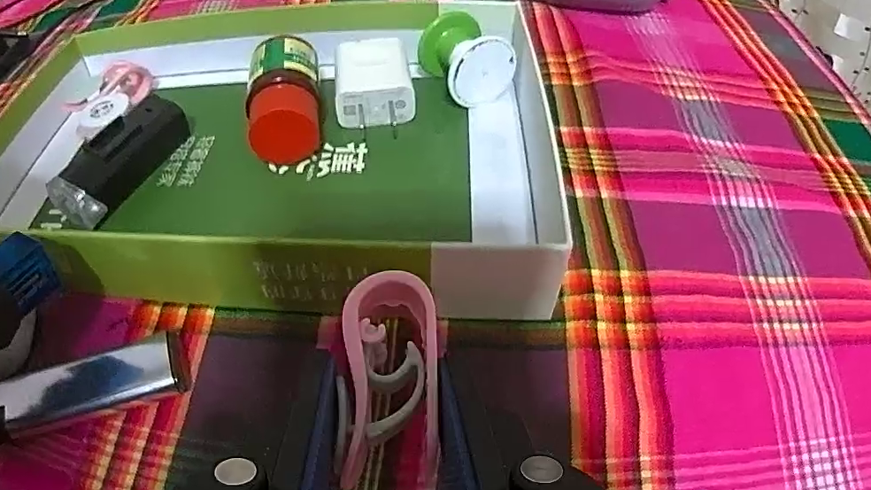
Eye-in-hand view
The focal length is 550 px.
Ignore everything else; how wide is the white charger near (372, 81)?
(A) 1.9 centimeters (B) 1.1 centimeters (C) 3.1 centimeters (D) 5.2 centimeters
C
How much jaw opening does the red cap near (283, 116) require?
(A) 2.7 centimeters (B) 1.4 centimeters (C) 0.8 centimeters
A
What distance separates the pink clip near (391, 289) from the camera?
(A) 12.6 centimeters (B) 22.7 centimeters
A
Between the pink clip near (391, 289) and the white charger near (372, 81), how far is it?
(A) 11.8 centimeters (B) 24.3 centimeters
A
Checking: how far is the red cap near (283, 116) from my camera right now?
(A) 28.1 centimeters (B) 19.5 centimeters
B
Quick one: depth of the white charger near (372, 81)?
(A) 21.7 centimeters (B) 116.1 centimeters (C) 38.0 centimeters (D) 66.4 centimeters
A
